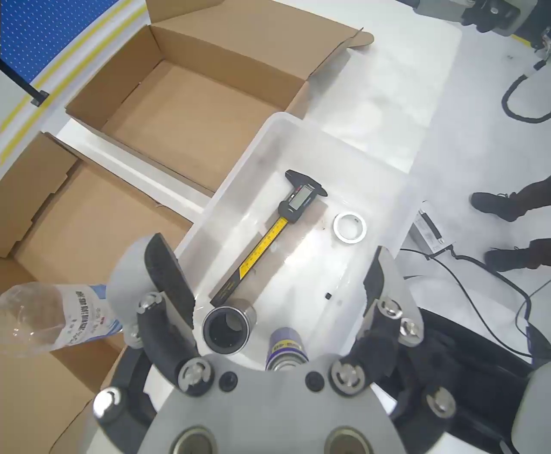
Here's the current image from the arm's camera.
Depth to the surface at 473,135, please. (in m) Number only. 1.138
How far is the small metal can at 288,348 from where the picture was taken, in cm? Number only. 19.7
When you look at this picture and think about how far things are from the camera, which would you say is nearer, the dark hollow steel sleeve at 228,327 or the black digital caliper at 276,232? dark hollow steel sleeve
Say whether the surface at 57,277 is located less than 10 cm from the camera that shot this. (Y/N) N.
